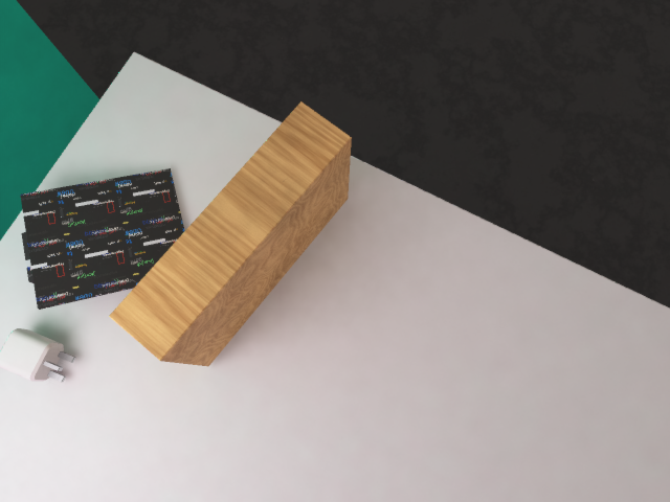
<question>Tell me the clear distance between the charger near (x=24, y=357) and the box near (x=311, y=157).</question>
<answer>roughly 10.2 cm</answer>
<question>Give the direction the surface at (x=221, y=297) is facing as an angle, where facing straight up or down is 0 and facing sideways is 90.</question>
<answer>roughly 89 degrees</answer>
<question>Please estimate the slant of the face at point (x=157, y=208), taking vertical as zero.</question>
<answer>roughly 78 degrees</answer>
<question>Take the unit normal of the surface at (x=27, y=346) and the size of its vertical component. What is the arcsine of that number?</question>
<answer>roughly 88 degrees</answer>
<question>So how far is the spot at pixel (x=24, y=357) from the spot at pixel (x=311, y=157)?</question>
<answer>roughly 36.5 cm</answer>
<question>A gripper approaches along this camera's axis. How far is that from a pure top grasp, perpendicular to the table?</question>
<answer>roughly 14 degrees</answer>
